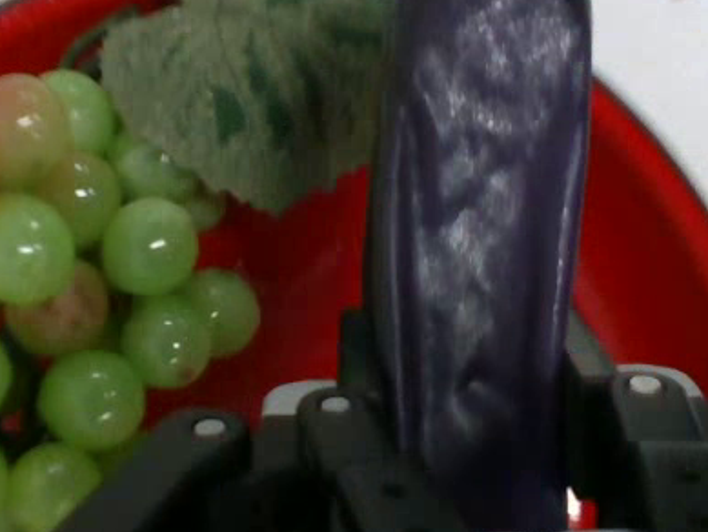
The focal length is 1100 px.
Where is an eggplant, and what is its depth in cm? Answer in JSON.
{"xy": [479, 172], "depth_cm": 16.7}
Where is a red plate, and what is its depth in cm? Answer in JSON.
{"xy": [665, 299], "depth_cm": 24.5}
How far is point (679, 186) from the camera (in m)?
0.240
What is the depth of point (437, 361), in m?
0.168
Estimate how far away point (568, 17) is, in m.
0.168
